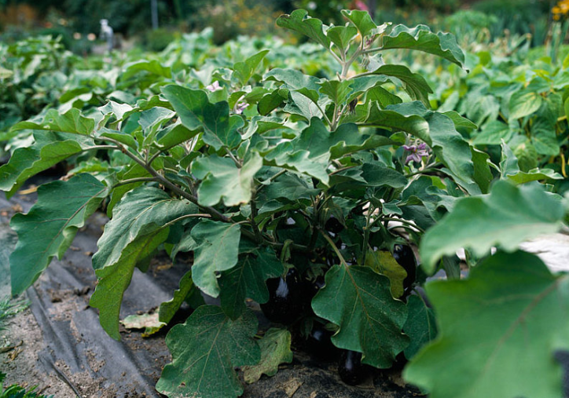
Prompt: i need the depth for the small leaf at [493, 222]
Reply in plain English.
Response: The small leaf at [493, 222] sits about 693 millimetres away.

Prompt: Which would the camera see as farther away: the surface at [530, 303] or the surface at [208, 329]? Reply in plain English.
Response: That would be the surface at [208, 329].

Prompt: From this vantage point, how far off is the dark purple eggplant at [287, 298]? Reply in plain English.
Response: The depth is 1125 millimetres.

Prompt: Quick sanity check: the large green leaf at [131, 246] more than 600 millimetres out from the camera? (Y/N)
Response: Y.

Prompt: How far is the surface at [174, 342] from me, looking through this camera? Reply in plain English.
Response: Depth: 1045 millimetres.

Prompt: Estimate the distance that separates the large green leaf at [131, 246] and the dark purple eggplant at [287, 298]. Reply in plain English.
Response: They're about 289 millimetres apart.

